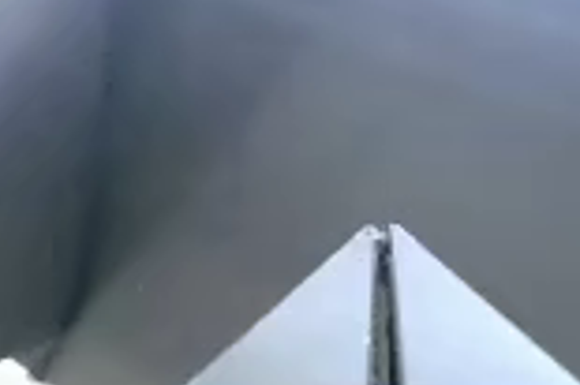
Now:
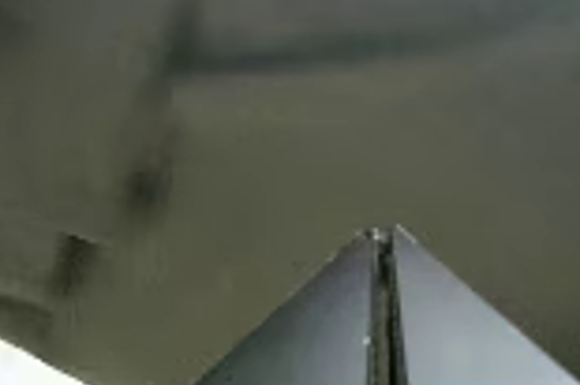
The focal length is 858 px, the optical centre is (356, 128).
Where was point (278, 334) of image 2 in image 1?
on the gripper
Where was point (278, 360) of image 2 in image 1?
on the gripper
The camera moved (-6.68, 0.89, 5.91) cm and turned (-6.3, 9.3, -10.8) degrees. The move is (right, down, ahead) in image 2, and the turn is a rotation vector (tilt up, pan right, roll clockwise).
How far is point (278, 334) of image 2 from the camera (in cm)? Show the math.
In image 1: it moves with the camera, so can't triangulate
Estimated depth ≈ 11.7 cm
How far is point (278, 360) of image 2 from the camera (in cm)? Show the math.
In image 1: it moves with the camera, so can't triangulate
Estimated depth ≈ 10.9 cm
